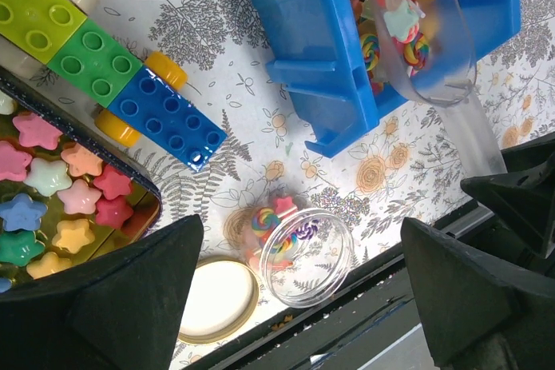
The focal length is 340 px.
Prompt: How far is the translucent scoop laterally from where the fingertips are? Tell me briefly.
Response: Just about 0.10 m right.

Prompt: how much do we shift the wrist sideways to center the fingers on the blue bin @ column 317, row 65
Tell me briefly.
Response: Around 0.01 m right.

Prompt: What is the distance that the fingertips are from the jar @ column 298, row 261? Tell me briefly.
Response: 0.21 m.

Prompt: How far must the jaws travel forward to reach the level of the translucent scoop? Tell me briefly.
Response: Roughly 0.12 m ahead of the tips.

Prompt: Determine the axial distance between the fingertips and the blue bin. Tell me briefly.
Response: Estimated 0.10 m.

